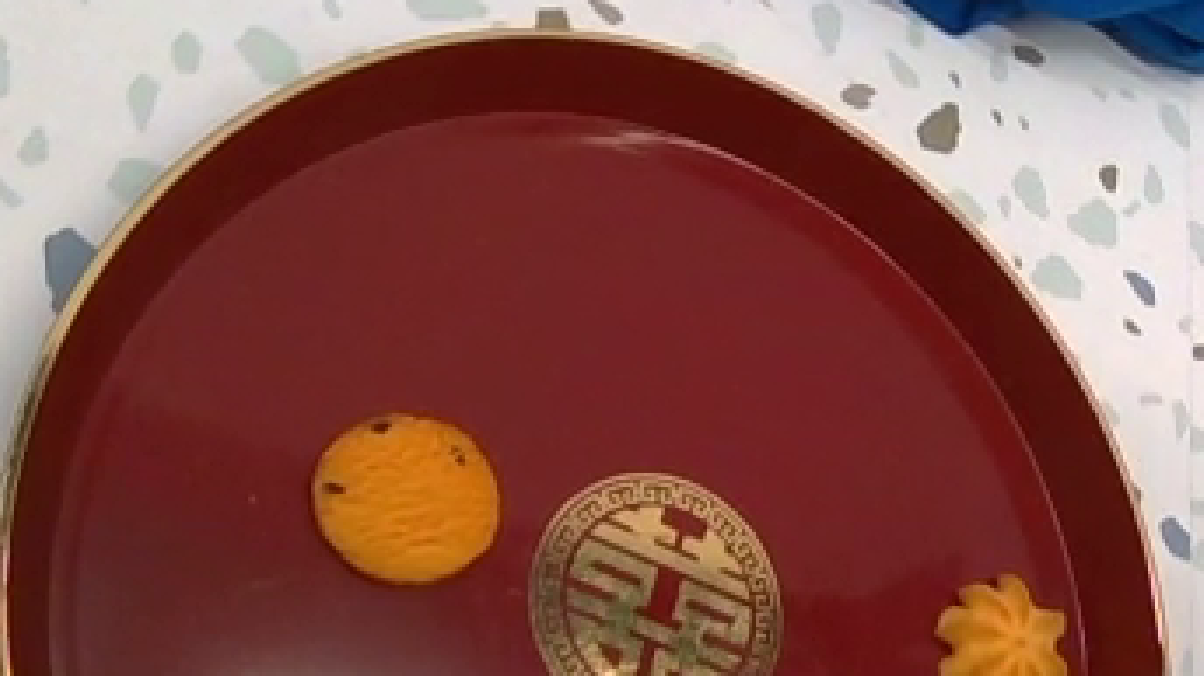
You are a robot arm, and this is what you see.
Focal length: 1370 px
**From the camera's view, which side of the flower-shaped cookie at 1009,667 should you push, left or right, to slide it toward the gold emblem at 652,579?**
right

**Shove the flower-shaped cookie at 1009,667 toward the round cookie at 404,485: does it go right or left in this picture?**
left

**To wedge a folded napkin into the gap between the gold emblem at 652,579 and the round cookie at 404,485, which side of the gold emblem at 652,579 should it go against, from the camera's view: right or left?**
left

